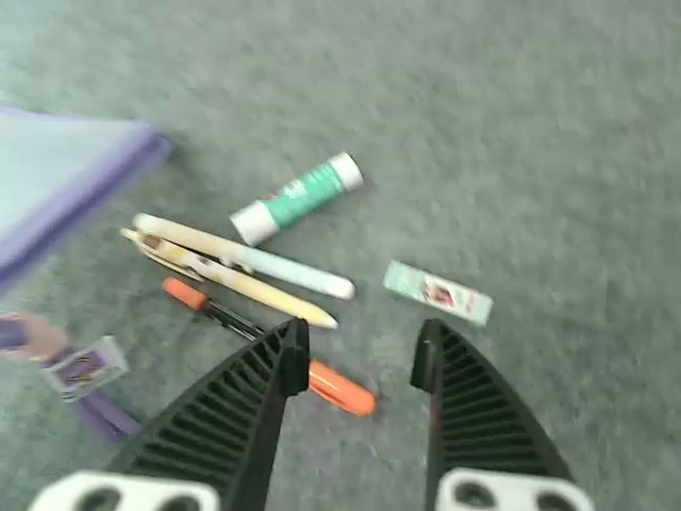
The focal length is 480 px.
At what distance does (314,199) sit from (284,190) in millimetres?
19

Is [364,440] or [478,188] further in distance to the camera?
[478,188]

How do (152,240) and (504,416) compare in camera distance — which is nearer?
(504,416)

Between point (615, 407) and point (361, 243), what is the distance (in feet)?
0.544

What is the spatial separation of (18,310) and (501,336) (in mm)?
288

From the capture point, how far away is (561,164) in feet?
0.993

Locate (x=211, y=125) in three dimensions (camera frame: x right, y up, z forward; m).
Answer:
(-0.095, 0.089, 0.326)

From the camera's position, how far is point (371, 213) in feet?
0.980

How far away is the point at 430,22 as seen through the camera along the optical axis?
0.345 meters

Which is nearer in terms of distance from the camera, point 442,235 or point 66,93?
point 442,235

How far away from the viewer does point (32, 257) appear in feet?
0.618

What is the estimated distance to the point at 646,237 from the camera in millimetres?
285

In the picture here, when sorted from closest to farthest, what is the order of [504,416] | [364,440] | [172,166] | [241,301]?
[504,416] → [364,440] → [241,301] → [172,166]

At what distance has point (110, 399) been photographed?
0.896ft

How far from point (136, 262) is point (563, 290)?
25.6 centimetres

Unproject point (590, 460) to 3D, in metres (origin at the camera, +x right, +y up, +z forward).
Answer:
(0.124, -0.107, 0.251)

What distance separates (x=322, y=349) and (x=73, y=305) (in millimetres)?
154

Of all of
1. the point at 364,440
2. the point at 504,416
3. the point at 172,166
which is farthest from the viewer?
the point at 172,166

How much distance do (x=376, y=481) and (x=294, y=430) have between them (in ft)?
0.167

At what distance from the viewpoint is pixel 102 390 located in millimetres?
275

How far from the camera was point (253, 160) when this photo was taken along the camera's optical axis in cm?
31.6

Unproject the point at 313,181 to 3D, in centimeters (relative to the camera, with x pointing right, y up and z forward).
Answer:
(-2.3, 4.5, 28.9)

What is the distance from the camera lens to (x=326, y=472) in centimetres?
25.6
